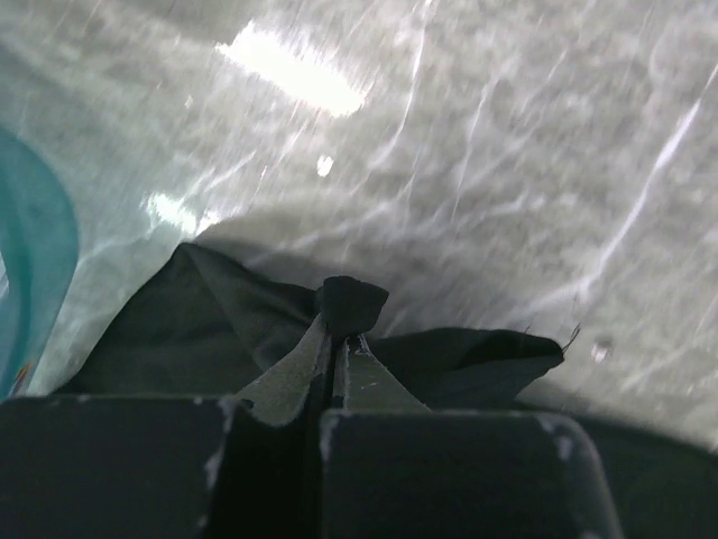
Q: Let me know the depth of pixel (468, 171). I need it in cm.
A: Its depth is about 21.0 cm.
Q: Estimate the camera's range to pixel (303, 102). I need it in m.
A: Somewhere near 0.203 m.
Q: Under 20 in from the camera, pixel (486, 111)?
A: Yes
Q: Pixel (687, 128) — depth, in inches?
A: 7.9 in, roughly.
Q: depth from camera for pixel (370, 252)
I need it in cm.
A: Roughly 22.3 cm from the viewpoint.
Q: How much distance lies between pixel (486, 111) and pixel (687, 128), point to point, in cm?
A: They're about 9.3 cm apart.
